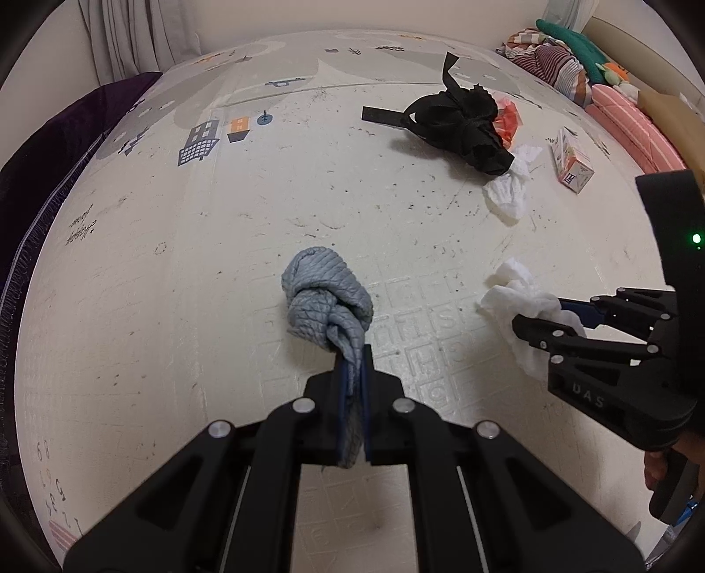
Is there a knotted grey cloth in this image? Return a boolean. True
I need to know: is point (338, 133) over 19 cm from the camera? Return a boolean. True
